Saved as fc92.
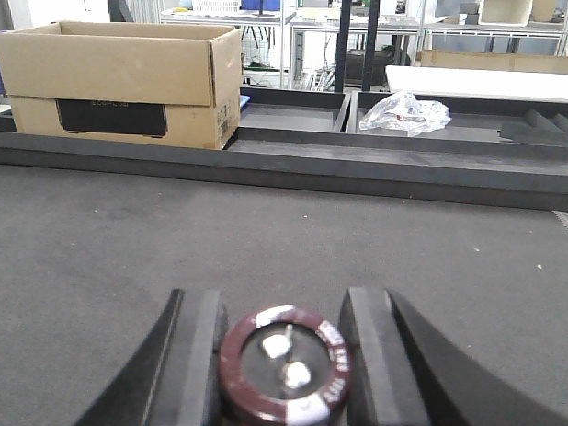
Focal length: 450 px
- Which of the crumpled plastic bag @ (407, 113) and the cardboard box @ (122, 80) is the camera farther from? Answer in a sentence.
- Out of the crumpled plastic bag @ (407, 113) and the cardboard box @ (122, 80), the one further from the camera is the crumpled plastic bag.
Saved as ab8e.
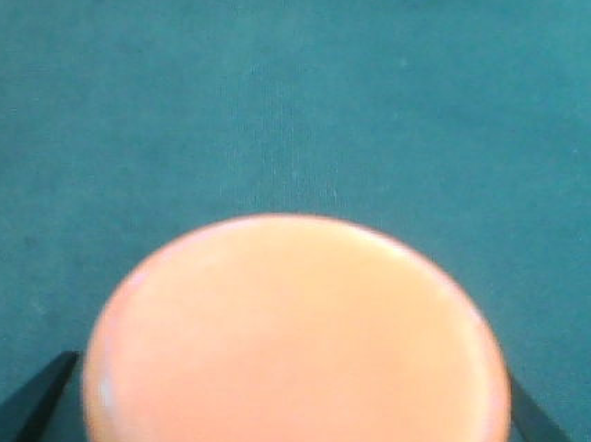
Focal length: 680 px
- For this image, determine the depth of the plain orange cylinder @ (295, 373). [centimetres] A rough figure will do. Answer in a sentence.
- In camera coordinates, the plain orange cylinder @ (295, 373) has a depth of 8 centimetres.
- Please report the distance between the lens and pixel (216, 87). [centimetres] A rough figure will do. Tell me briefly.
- Pixel (216, 87) is at a depth of 61 centimetres.
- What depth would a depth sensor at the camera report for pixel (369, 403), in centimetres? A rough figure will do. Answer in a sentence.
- From the viewpoint of this photo, pixel (369, 403) is 8 centimetres away.
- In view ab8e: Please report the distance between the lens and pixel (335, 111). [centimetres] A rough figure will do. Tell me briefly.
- The camera is separated from pixel (335, 111) by 60 centimetres.
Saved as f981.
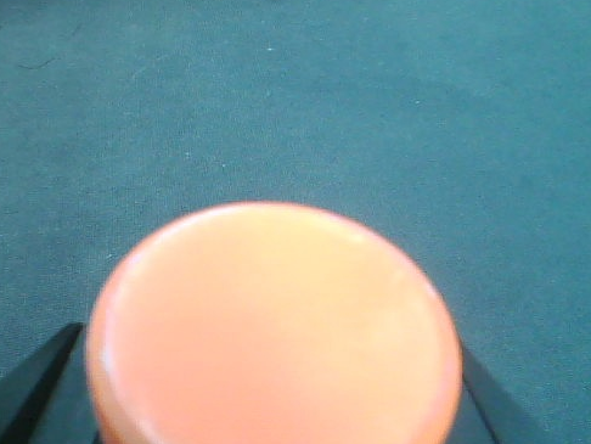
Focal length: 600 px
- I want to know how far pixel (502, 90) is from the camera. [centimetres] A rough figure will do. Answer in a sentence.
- Judging by eye, pixel (502, 90) is 64 centimetres from the camera.
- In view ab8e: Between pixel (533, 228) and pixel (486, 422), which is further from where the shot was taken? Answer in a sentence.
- Between pixel (486, 422) and pixel (533, 228), the one lying at greater depth is pixel (533, 228).
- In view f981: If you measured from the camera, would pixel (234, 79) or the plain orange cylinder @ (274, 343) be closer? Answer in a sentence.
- Pixel (234, 79) and the plain orange cylinder @ (274, 343) differ in depth, and the closer of them is the plain orange cylinder @ (274, 343).
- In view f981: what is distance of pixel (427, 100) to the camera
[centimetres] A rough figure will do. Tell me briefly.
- The depth of pixel (427, 100) is 63 centimetres.
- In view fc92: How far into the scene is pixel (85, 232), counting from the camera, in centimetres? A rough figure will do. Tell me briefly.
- Pixel (85, 232) lies at roughly 82 centimetres from the camera.
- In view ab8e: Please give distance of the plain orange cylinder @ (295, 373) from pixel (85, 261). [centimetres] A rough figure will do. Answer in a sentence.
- The vector from the plain orange cylinder @ (295, 373) to pixel (85, 261) has a length of 43 centimetres.
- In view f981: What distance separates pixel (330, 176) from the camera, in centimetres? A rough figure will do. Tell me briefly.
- From the lens, pixel (330, 176) is about 56 centimetres away.
